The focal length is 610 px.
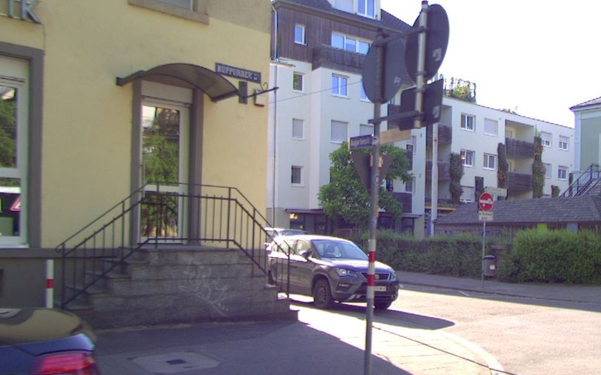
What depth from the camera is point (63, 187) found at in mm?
9148

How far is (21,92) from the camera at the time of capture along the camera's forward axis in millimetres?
9115

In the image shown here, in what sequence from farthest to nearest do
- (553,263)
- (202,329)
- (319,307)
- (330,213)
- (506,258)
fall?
(330,213), (506,258), (553,263), (319,307), (202,329)

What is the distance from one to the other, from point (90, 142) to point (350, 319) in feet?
15.9

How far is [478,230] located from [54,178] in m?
17.4

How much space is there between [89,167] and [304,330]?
13.0 feet

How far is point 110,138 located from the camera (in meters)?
9.58

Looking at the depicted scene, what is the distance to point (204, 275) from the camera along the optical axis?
354 inches

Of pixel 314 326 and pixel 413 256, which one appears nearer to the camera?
pixel 314 326

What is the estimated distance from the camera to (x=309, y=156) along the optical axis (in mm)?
38321

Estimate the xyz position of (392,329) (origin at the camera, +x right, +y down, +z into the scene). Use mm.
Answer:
(1455, 2157, 9341)

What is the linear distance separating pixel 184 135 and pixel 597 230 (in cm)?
1492

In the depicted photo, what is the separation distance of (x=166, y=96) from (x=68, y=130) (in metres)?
1.69

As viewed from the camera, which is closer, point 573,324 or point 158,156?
point 573,324

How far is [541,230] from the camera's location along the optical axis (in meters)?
19.9

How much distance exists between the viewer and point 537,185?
174 ft

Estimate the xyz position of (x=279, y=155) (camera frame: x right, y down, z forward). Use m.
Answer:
(-1.17, -1.84, 37.37)

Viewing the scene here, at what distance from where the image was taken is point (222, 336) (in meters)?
7.74

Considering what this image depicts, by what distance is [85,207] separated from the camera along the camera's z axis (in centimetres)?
930

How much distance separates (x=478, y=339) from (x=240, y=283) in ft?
12.3

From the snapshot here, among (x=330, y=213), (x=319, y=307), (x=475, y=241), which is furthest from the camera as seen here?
(x=330, y=213)

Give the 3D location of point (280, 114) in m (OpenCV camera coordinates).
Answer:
(-1.12, -4.18, 37.52)

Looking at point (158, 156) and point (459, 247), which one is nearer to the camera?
point (158, 156)
